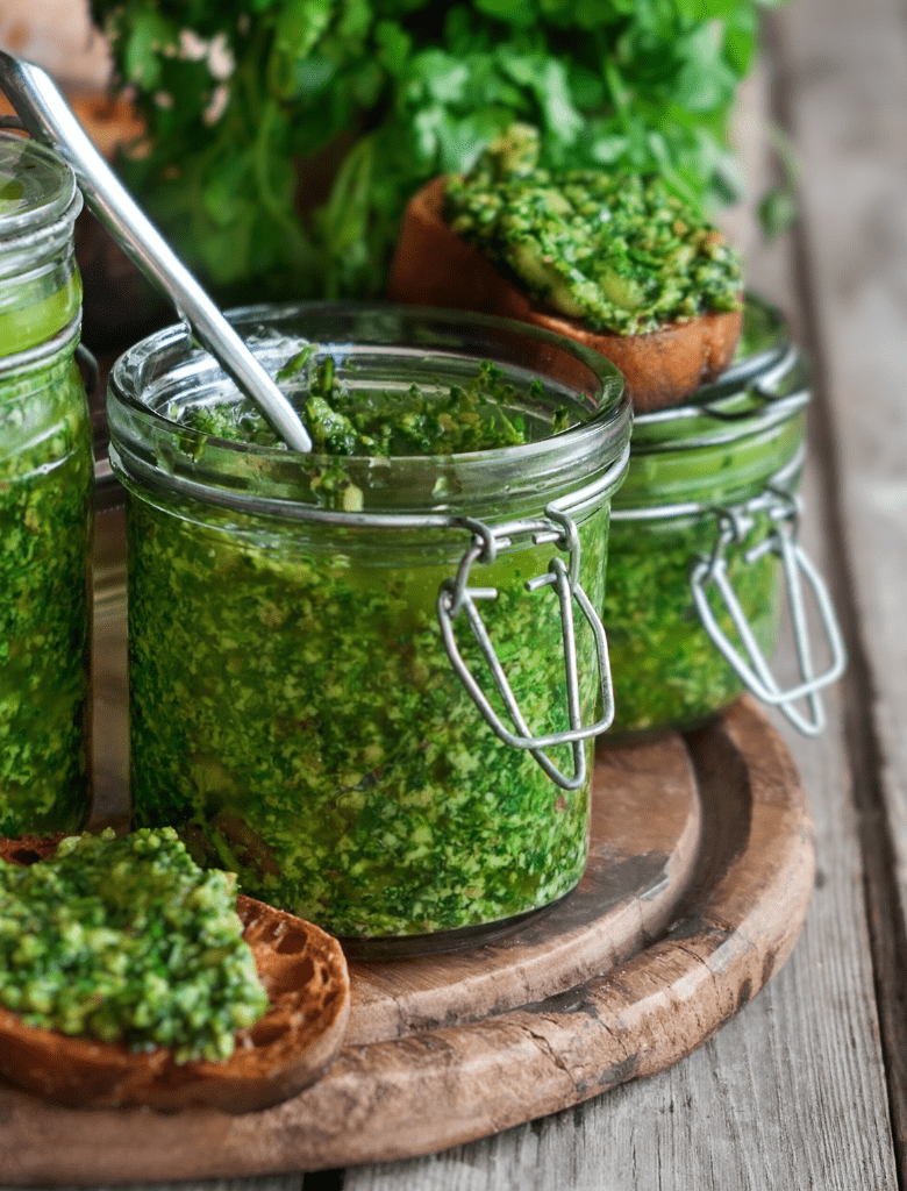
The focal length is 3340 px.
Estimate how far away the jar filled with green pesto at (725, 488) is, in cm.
69.7
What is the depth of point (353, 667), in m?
0.609
